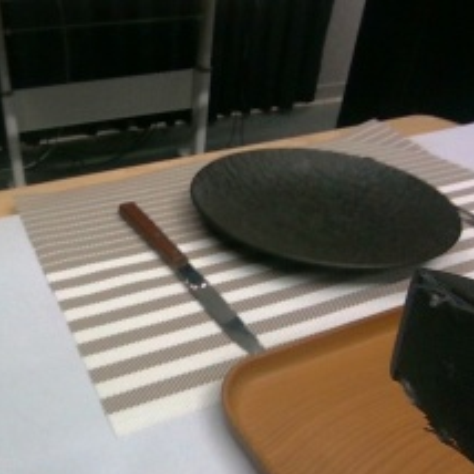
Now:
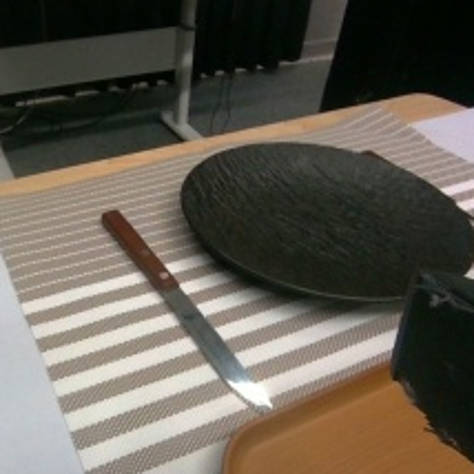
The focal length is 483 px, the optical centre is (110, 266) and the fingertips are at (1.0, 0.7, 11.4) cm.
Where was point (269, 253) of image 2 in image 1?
[272, 234]
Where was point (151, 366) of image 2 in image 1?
[161, 322]
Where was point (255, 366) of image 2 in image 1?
[255, 323]
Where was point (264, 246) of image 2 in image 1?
[268, 229]
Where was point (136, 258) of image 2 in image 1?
[150, 239]
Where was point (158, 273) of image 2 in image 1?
[170, 250]
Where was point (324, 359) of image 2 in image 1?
[320, 319]
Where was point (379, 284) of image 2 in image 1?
[373, 258]
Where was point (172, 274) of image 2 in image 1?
[182, 252]
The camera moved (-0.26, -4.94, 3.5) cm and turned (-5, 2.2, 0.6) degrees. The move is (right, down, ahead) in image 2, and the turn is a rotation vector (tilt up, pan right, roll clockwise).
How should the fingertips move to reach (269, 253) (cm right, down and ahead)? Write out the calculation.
Match in image 1: (272, 234)
Lens distortion: small
Corrected for the turn = (272, 234) rotated by (5, -2.2, -0.6) degrees = (253, 190)
Parallax in y = 190 - 253 = -63 px
Pixels from centre = 190 - 266 = -76 px
Depth = (focal length · move down - pixels from centre · move ahead) / parallax = (483 · (-4.94) - (-76) · 3.5) / (-63) = (-2386.02 - (-266)) / (-63) = -2120.02 / (-63) = 33.7 cm
Right of the camera = (x - centre x) · depth / focal length = (269 - 110) · 33.7 / 483 = 11.1 cm
Down from the camera = (y - centre y) · depth / focal length = (253 - 266) · 33.7 / 483 = -0.9 cm
From the fingertips = (right, down, depth) - fingertips = (11.1, -0.9, 33.7) - (1.0, 0.7, 11.4) = (10.1, -1.6, 22.3) cm
Between the fingers? no
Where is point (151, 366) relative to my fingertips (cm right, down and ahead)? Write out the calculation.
Match in image 1: (161, 322)
Lens distortion: small
Corrected for the turn = (161, 322) rotated by (5, -2.2, -0.6) degrees = (142, 279)
Parallax in y = 279 - 366 = -87 px
Pixels from centre = 279 - 266 = 13 px
Depth = (focal length · move down - pixels from centre · move ahead) / parallax = (483 · (-4.94) - 13 · 3.5) / (-87) = (-2386.02 - 45.5) / (-87) = -2431.52 / (-87) = 27.9 cm
Right of the camera = (x - centre x) · depth / focal length = (151 - 110) · 27.9 / 483 = 2.4 cm
Down from the camera = (y - centre y) · depth / focal length = (366 - 266) · 27.9 / 483 = 5.8 cm
From the fingertips = (right, down, depth) - fingertips = (2.4, 5.8, 27.9) - (1.0, 0.7, 11.4) = (1.4, 5.1, 16.5) cm
Between the fingers? no
